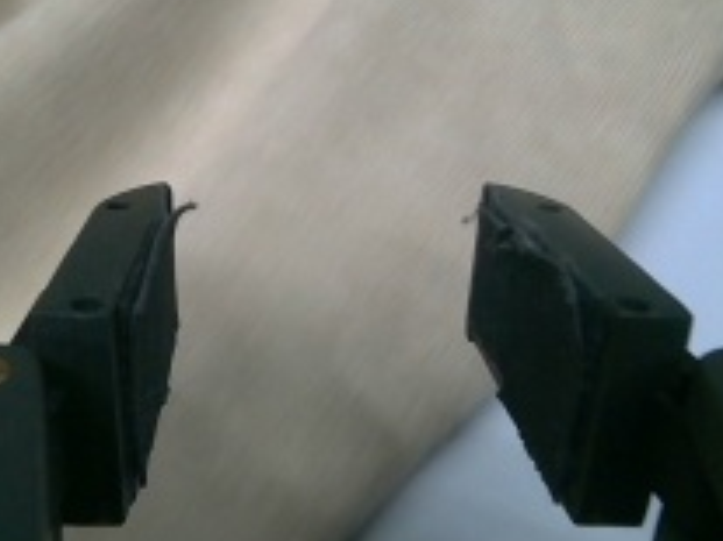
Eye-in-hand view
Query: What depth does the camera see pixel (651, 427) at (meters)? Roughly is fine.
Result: 0.08 m.
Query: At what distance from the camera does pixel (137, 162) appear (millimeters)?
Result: 164 mm.
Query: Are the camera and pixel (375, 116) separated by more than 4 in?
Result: Yes.
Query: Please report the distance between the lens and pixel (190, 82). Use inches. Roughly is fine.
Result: 7 in.
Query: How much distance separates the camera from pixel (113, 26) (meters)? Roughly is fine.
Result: 0.18 m.
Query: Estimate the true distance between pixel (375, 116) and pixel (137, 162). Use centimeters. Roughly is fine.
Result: 5 cm.
